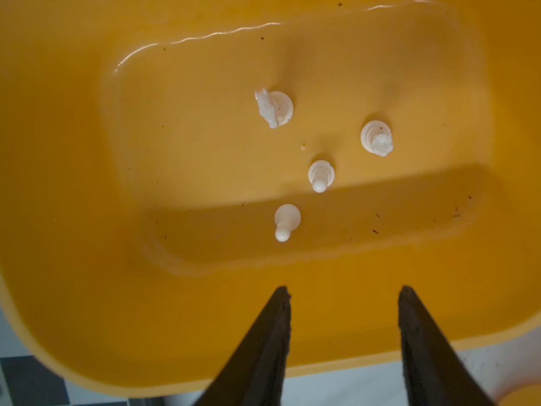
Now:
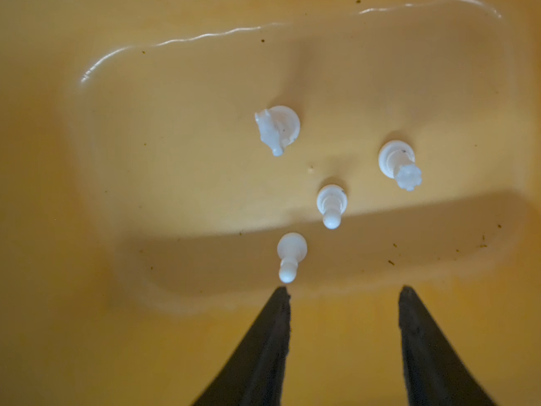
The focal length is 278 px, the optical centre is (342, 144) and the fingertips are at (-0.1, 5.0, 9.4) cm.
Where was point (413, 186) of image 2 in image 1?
[386, 152]
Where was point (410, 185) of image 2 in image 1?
[384, 152]
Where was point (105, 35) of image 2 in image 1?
[135, 34]
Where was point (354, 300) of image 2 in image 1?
[343, 264]
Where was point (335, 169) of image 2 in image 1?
[324, 147]
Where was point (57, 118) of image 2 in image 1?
[93, 103]
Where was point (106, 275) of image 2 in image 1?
[127, 242]
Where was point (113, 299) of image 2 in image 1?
[133, 264]
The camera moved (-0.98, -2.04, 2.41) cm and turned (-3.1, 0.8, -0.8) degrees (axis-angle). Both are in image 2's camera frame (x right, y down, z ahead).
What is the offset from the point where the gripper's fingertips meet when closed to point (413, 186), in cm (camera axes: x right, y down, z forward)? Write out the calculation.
Same point in image 1: (386, 152)
Lens distortion: small
With the camera's turn undone = (386, 152) rotated by (3.1, -0.8, 0.8) degrees = (382, 138)
Shift in y = 138 - 186 = -48 px
Pixels from centre = 138 - 144 = -6 px
Depth = (focal length × move down - pixels from centre × move ahead) / shift = (278 × (-2.04) - (-6) × 2.41) / (-48) = (-567.12 - (-14.46)) / (-48) = -552.66 / (-48) = 11.5 cm
Right of the camera = (x - centre x) × depth / focal length = (413 - 342) × 11.5 / 278 = 2.9 cm
Down from the camera = (y - centre y) × depth / focal length = (186 - 144) × 11.5 / 278 = 1.7 cm
From the fingertips = (right, down, depth) - fingertips = (2.9, 1.7, 11.5) - (-0.1, 5.0, 9.4) = (3.0, -3.3, 2.1) cm
Is that point where the fingertips would close? no
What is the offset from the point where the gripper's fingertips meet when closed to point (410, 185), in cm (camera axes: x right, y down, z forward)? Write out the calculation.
Same point in image 1: (384, 152)
Lens distortion: small
With the camera's turn undone = (384, 152) rotated by (3.1, -0.8, 0.8) degrees = (380, 138)
Shift in y = 138 - 185 = -47 px
Pixels from centre = 138 - 144 = -6 px
Depth = (focal length × move down - pixels from centre × move ahead) / shift = (278 × (-2.04) - (-6) × 2.41) / (-47) = (-567.12 - (-14.46)) / (-47) = -552.66 / (-47) = 11.8 cm
Right of the camera = (x - centre x) × depth / focal length = (410 - 342) × 11.8 / 278 = 2.9 cm
Down from the camera = (y - centre y) × depth / focal length = (185 - 144) × 11.8 / 278 = 1.7 cm
From the fingertips = (right, down, depth) - fingertips = (2.9, 1.7, 11.8) - (-0.1, 5.0, 9.4) = (3.0, -3.3, 2.4) cm
Is that point where the fingertips would close? no
